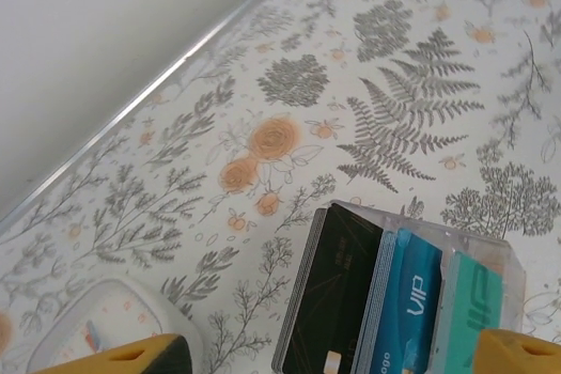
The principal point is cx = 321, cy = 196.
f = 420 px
> Quick one: the white clock relative to the gripper fingertips, in millimeters, axes x right, y down, z forward?
(-130, 39, 170)
> Determine the 3D coordinates of the thin credit card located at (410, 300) in the camera frame, defined as x right, y down, z forward, and express them in millimeters.
(47, 55, 222)
